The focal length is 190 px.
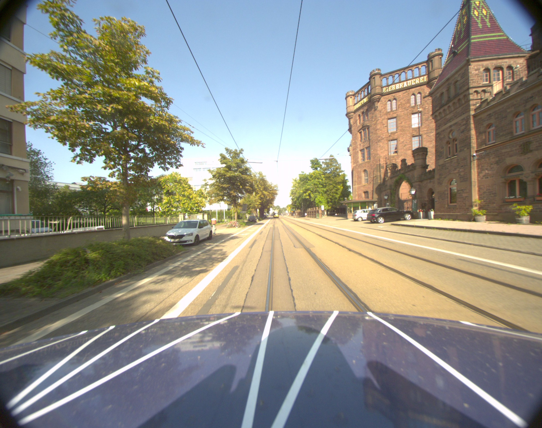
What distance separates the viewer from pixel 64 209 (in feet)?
84.2

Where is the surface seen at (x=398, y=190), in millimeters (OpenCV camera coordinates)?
(16736, -3439, 25229)

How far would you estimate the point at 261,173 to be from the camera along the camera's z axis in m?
51.5

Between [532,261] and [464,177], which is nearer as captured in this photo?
[532,261]

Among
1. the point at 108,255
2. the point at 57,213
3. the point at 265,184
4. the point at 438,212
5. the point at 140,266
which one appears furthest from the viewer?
the point at 265,184

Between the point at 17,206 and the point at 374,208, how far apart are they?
1522 inches

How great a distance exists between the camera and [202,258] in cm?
779

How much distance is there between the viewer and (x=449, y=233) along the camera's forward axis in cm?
1153

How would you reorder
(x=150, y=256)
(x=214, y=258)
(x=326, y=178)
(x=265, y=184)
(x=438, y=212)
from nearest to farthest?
(x=150, y=256) < (x=214, y=258) < (x=438, y=212) < (x=265, y=184) < (x=326, y=178)

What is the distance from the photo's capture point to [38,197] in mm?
28529

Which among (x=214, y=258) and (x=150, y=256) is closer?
(x=150, y=256)

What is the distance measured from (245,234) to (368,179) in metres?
26.1

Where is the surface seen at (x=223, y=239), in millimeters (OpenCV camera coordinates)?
(-3572, 1712, 14064)

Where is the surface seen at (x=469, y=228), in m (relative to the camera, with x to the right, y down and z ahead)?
(12.37, 0.76, 11.90)

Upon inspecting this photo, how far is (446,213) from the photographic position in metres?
16.3

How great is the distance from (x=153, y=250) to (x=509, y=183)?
20.6m

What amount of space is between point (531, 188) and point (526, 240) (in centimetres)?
576

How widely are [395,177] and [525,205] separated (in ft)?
49.4

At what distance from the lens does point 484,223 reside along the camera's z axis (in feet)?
42.2

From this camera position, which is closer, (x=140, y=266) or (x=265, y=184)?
(x=140, y=266)

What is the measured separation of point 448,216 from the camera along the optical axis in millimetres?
15975

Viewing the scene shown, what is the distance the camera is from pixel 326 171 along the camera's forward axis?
65.4 meters

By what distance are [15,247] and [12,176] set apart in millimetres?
11417
